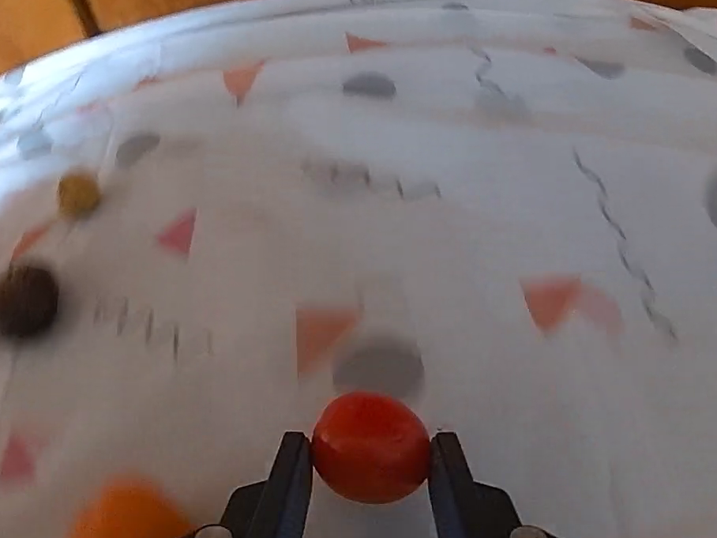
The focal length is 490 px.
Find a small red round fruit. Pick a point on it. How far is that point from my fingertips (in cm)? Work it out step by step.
Where the fingertips would meet: pixel (372, 450), depth ≈ 12.9 cm
Small red round fruit: pixel (372, 459), depth ≈ 11.1 cm
Forward = object depth - fingertip depth = 11.1 - 12.9 = -1.8 cm
Right of the fingertips ≈ 0.0 cm
Down from the fingertips ≈ -0.3 cm
Straight-line distance = sqrt(forward^2 + right^2 + down^2) = sqrt((-1.8)^2 + 0.0^2 + (-0.3)^2) = 1.8 cm
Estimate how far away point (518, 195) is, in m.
0.20
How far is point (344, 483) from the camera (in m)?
0.11
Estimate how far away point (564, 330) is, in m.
0.16
